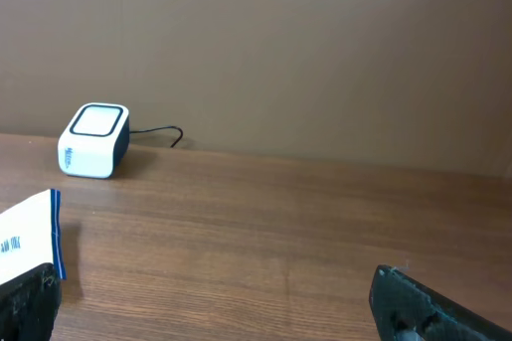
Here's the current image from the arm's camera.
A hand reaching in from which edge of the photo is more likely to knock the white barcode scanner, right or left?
left
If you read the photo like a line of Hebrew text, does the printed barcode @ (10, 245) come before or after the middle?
after
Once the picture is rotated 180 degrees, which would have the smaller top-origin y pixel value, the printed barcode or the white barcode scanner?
the printed barcode
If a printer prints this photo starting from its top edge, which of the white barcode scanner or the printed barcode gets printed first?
the white barcode scanner
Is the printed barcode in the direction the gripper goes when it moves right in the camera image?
no
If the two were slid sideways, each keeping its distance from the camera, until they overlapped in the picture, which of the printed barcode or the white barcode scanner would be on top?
the printed barcode
